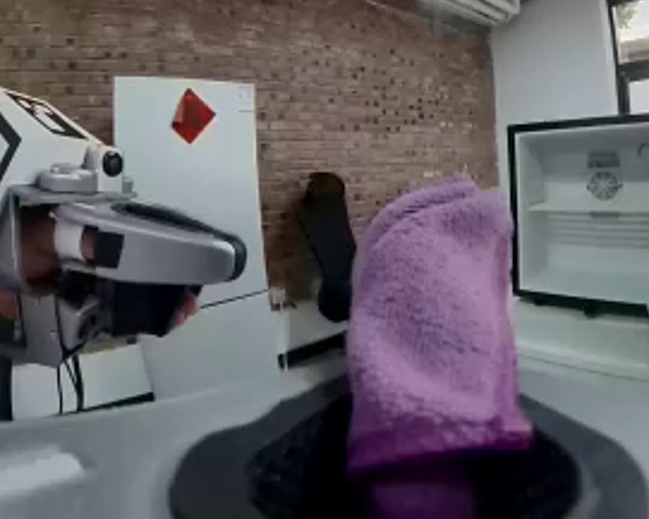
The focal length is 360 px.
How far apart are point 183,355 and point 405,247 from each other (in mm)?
1345

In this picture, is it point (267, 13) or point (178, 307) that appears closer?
point (178, 307)

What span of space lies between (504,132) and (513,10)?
1.097 metres

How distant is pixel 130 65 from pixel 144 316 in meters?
1.796

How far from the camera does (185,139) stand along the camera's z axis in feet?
3.769

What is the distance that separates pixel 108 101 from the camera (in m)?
1.509

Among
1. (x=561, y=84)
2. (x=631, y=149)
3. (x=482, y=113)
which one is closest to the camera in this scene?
(x=631, y=149)

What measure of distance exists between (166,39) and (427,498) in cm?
202.4

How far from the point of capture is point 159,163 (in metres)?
1.121

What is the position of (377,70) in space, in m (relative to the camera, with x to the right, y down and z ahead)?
(0.313, -1.259, 2.177)

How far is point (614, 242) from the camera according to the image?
0.738 m

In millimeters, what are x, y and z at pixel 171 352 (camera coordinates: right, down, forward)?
(-528, 326, 1269)

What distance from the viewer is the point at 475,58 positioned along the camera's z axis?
260.3 cm

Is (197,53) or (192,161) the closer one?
(192,161)

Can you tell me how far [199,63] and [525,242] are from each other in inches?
67.74

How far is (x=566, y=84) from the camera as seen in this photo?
86.43 inches

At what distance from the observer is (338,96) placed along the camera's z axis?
6.826ft

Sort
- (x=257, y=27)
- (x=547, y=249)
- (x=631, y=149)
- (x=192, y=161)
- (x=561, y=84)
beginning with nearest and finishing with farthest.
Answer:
(x=631, y=149)
(x=547, y=249)
(x=192, y=161)
(x=257, y=27)
(x=561, y=84)

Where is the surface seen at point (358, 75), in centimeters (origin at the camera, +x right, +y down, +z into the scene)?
(17.8, -117.5, 211.6)

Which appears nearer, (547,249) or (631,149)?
(631,149)

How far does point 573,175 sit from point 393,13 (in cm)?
206.9

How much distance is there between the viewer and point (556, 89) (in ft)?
7.463

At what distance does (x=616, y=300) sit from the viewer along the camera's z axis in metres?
0.657
